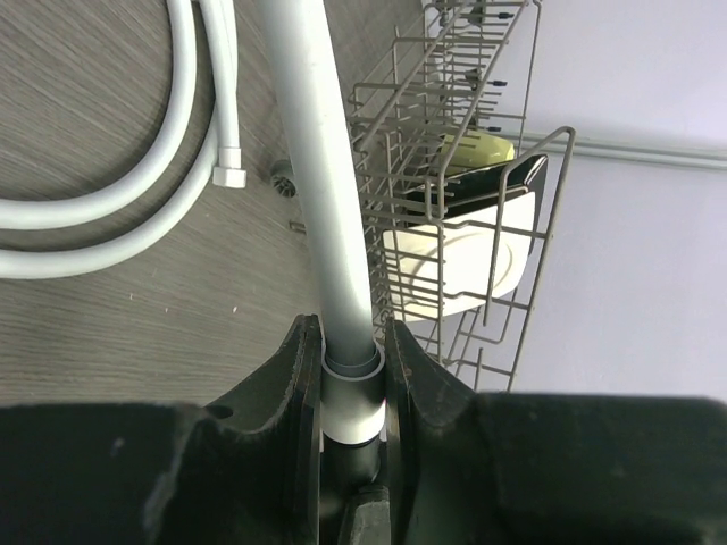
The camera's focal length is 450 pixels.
(1) Camera-to-spot at pixel (x=217, y=328) range? I need it in centimeters. Tell me briefly.
Solution: 38 cm or so.
(2) Tell me the distance between the camera and the spot at pixel (x=387, y=49). I need it in centimeters. Tell me briefly.
Solution: 58 cm.
(3) Estimate how far from the lens the spot at pixel (x=610, y=119) is. I need it in centimeters. Tell me briefly.
Solution: I'd estimate 81 cm.
